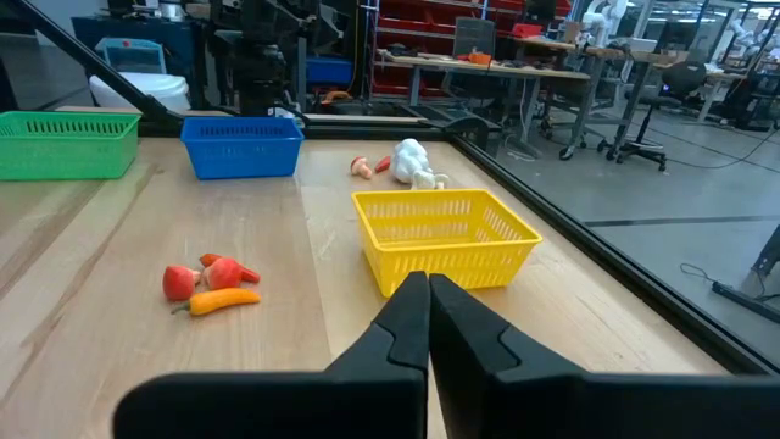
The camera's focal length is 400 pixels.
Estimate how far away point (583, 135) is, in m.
3.999
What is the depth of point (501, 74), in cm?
327.9
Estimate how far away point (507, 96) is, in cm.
372.6
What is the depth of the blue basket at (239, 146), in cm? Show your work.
True span ≈ 13.6 cm
Opposite edges: (187, 148), (299, 148)
Span in pixels = 299 − 187 = 112 px
Depth = focal length × true span ÷ span in pixels = 400 × 13.6 ÷ 112 = 48.6 cm
